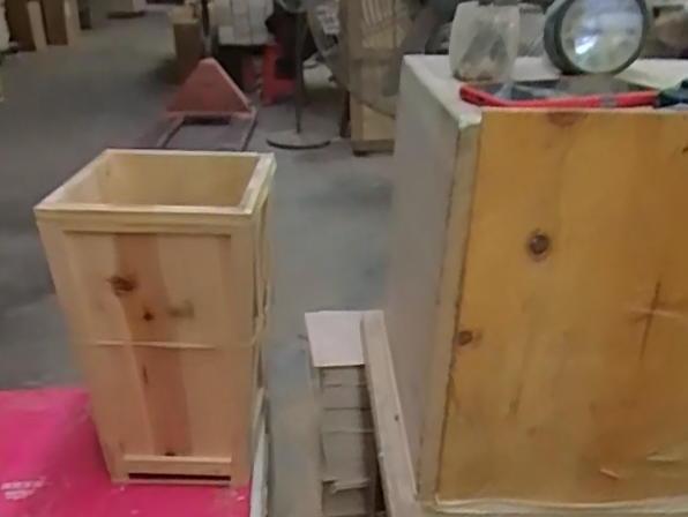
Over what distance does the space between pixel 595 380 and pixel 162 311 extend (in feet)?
1.72

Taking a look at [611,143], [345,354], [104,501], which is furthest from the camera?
[345,354]

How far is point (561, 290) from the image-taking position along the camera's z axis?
521mm

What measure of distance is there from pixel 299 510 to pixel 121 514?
77.1 cm

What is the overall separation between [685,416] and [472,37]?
1.306ft

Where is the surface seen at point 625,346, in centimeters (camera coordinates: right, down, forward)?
(23.6, 7.4, 54.7)

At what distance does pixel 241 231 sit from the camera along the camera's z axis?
782 millimetres

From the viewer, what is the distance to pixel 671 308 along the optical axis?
0.53 metres

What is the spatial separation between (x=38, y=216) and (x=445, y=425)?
0.52m

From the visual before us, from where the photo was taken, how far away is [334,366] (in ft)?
3.52

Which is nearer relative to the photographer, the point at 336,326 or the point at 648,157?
the point at 648,157

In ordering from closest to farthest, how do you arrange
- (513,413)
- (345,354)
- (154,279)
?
(513,413) < (154,279) < (345,354)

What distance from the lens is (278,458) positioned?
166.1 centimetres

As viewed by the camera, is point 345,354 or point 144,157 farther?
point 345,354

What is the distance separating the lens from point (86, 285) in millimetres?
824

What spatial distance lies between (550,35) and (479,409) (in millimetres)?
374

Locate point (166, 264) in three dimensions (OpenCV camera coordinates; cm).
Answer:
(-21.7, 0.8, 79.6)

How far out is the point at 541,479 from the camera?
1.970ft

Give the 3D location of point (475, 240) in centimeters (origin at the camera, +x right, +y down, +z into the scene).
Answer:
(9.9, -1.4, 49.2)

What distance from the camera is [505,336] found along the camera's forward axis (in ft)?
1.75

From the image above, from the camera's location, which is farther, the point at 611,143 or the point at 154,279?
the point at 154,279

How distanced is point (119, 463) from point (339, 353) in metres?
0.38

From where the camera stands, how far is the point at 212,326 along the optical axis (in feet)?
2.74
